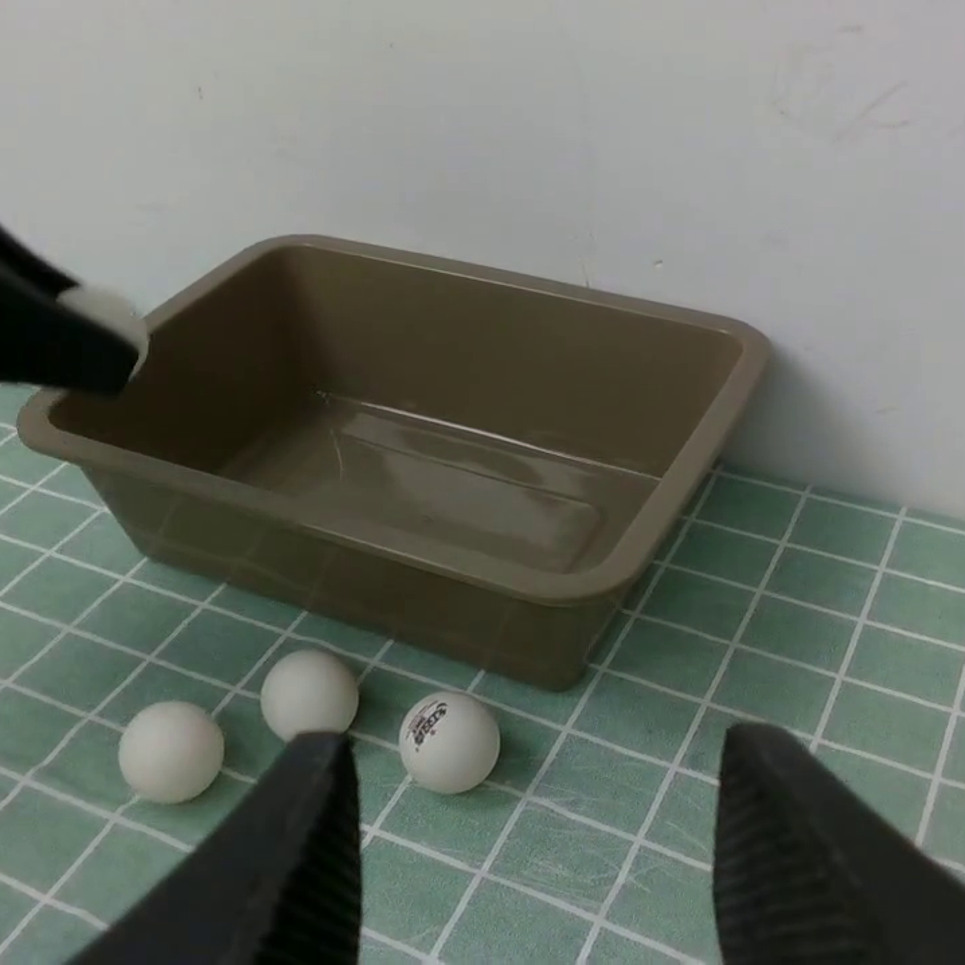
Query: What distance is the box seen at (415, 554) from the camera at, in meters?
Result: 0.482 m
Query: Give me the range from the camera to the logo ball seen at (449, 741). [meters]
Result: 0.478 m
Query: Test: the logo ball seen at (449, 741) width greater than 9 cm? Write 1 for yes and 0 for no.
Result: 0
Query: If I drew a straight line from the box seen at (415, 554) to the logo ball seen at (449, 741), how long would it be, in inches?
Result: 2.9 in
